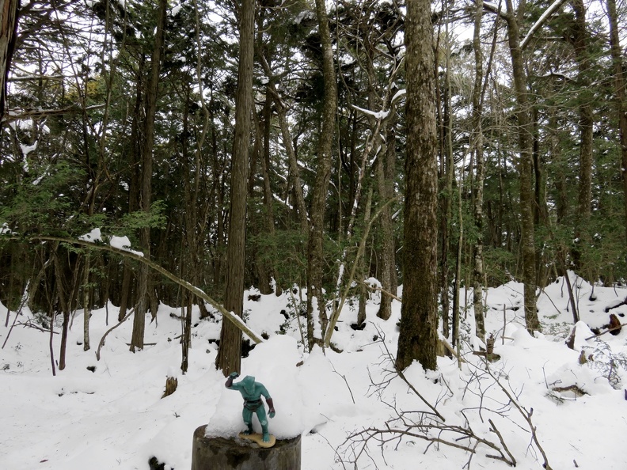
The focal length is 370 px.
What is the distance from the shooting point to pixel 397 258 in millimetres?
28297

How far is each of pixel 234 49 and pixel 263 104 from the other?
2485 millimetres

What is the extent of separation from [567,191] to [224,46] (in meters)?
18.3

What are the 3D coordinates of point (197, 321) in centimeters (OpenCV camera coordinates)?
(-484, 362, 1546)

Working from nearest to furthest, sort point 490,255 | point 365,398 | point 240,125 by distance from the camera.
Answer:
point 365,398 → point 240,125 → point 490,255

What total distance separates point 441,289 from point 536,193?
30.8 feet

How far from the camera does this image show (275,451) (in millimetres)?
2383

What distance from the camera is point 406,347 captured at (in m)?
4.74

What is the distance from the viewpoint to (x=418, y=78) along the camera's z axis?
5.15 m

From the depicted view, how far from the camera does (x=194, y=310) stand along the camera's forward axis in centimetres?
1670

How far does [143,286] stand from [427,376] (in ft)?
32.0

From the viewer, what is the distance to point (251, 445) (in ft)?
7.93

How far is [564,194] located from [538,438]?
60.0 ft

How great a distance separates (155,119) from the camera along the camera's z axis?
1538 centimetres

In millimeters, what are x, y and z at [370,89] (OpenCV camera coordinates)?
(1835, -4709, 12016)

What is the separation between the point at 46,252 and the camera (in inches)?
634

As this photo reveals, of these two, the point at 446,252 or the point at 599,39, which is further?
the point at 599,39

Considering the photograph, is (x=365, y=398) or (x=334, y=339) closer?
(x=365, y=398)

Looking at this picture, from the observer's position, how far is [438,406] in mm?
4012

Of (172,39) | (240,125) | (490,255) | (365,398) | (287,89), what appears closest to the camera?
(365,398)

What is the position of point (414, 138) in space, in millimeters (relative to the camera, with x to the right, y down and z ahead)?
(1390, -1325, 5105)

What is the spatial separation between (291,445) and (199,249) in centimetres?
1290

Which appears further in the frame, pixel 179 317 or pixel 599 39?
pixel 179 317
